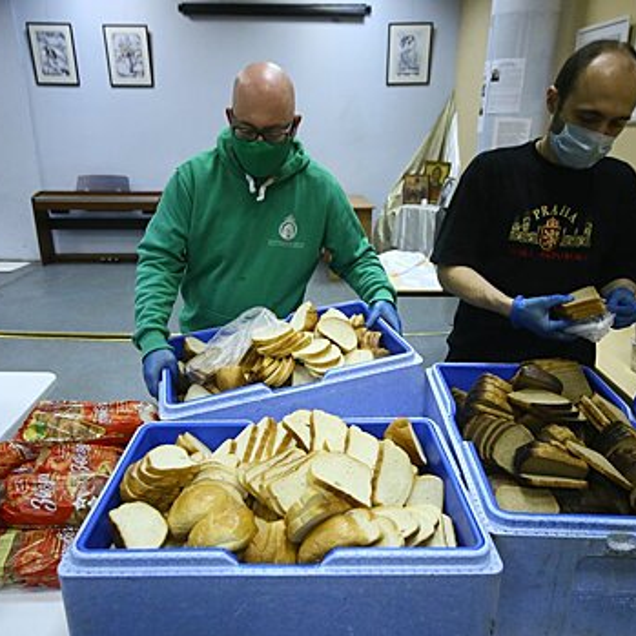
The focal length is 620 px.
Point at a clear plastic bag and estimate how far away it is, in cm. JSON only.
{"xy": [228, 343], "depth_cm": 137.5}
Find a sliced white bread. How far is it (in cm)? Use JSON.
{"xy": [339, 534], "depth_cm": 85.3}
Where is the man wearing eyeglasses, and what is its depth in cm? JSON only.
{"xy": [246, 226], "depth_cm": 167.7}
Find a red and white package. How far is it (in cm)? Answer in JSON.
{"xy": [84, 421], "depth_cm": 130.0}
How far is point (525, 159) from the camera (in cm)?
154.4
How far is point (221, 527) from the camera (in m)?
0.882
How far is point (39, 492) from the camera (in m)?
1.075
